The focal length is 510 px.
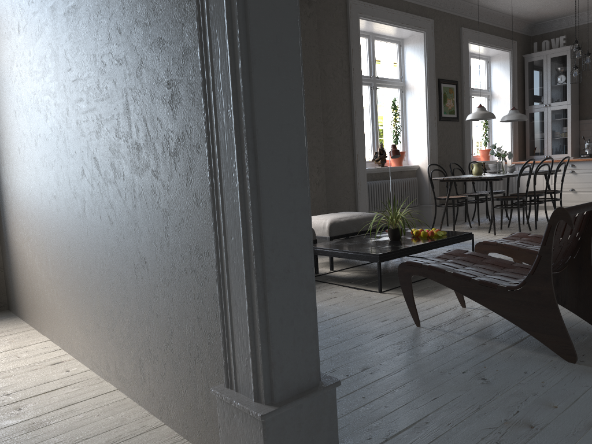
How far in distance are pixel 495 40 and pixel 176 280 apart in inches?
327

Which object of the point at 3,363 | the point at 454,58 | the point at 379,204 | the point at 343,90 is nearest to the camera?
the point at 3,363

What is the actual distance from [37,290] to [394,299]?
2334 millimetres

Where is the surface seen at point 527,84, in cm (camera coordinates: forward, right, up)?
(923, 377, 247)

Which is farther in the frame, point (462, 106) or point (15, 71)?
point (462, 106)

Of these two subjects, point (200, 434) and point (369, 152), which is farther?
point (369, 152)

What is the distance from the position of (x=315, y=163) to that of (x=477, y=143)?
37.3 ft

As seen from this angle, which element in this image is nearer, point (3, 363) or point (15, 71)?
point (3, 363)

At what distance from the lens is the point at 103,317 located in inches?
92.9

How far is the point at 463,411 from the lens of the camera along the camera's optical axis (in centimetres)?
195

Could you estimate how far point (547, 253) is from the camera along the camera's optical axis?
237 centimetres

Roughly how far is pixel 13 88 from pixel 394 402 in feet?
9.28

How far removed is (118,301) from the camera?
2.20 metres

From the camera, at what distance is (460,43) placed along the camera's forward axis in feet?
26.0

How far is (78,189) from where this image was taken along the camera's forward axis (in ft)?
7.93

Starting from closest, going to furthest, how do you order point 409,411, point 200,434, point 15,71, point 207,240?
1. point 207,240
2. point 200,434
3. point 409,411
4. point 15,71

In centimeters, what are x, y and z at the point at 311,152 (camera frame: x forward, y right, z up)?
(568, -7, 77)

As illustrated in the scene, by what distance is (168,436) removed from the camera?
188cm

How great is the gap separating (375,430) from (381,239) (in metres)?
2.74

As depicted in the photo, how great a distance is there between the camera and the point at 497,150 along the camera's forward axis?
6.72 m

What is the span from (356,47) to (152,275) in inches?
202

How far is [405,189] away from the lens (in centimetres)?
750

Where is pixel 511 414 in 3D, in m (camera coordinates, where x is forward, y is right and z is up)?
(1.90, 0.72, -0.72)
